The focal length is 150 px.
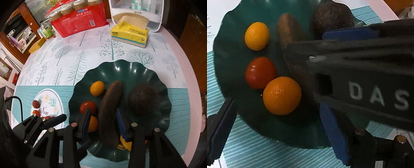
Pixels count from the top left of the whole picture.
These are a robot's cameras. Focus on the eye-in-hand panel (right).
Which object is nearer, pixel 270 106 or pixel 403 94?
pixel 403 94

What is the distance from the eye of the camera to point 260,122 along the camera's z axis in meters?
0.141

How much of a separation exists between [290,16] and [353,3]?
0.203m

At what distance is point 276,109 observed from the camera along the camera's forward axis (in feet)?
0.469

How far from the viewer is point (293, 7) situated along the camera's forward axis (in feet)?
0.732

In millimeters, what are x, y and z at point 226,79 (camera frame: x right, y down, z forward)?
(-86, -3, 141)

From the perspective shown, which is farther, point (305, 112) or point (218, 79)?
point (305, 112)

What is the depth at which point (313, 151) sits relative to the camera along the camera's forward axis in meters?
0.171

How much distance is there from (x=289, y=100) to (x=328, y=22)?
104mm

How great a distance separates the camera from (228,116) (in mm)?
90

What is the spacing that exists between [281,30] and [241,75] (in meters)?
0.072

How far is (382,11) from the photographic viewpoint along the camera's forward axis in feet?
1.140

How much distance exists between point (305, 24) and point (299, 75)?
106 millimetres

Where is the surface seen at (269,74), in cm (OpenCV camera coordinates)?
(-4.2, -0.9, 15.4)

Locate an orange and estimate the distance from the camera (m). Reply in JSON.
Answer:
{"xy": [281, 95], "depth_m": 0.141}

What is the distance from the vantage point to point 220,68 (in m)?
0.141

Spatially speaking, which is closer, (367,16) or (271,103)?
(271,103)

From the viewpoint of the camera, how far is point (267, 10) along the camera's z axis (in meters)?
0.203
